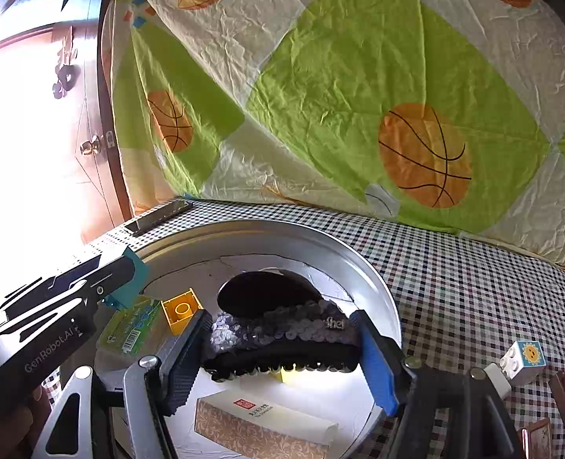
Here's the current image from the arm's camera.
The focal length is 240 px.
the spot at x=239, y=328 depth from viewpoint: 9 cm
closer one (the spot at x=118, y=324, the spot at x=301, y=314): The spot at x=301, y=314
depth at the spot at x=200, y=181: 51 cm
